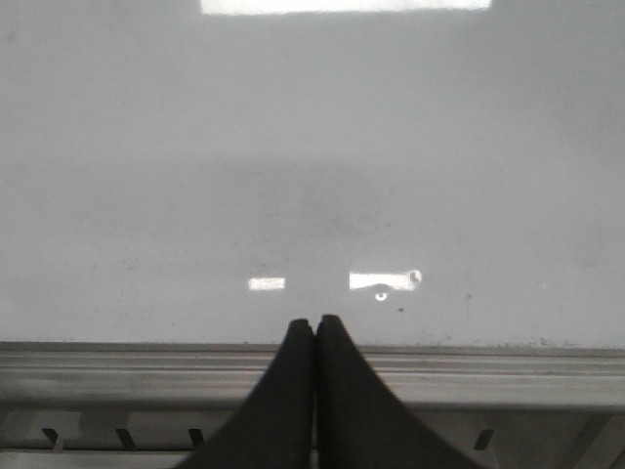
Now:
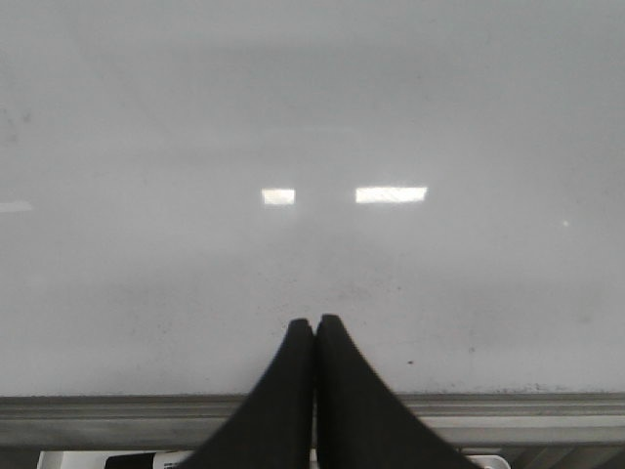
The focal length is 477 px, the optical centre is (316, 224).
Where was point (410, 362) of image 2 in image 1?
[401, 310]
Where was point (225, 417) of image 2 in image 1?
[189, 369]
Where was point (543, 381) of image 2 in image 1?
[549, 335]
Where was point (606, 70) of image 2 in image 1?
[593, 17]
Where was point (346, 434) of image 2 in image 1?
on the gripper
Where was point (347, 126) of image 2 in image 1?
[336, 64]
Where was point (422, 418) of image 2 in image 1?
[414, 373]
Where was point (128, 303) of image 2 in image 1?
[93, 243]
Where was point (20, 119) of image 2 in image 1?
[4, 51]
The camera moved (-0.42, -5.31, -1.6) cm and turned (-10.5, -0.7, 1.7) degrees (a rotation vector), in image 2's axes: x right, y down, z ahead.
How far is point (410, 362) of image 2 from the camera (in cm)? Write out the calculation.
In image 1: (401, 310)
Lens distortion: small
Without the rotation = (401, 310) rotated by (10.5, 0.7, -1.7) degrees = (407, 219)
Parallax in y = 219 - 362 = -143 px
Pixels from centre = 219 - 224 = -5 px
Depth = (focal length * move down - pixels from centre * move ahead) / parallax = (477 * (-5.31) - (-5) * (-1.6)) / (-143) = (-2532.87 - 8) / (-143) = -2540.87 / (-143) = 17.8 cm
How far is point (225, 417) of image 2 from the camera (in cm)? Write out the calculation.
In image 1: (189, 369)
Lens distortion: small
Without the rotation = (189, 369) rotated by (10.5, 0.7, -1.7) degrees = (203, 281)
Parallax in y = 281 - 417 = -136 px
Pixels from centre = 281 - 224 = 57 px
Depth = (focal length * move down - pixels from centre * move ahead) / parallax = (477 * (-5.31) - 57 * (-1.6)) / (-136) = (-2532.87 - (-91.2)) / (-136) = -2441.67 / (-136) = 18.0 cm
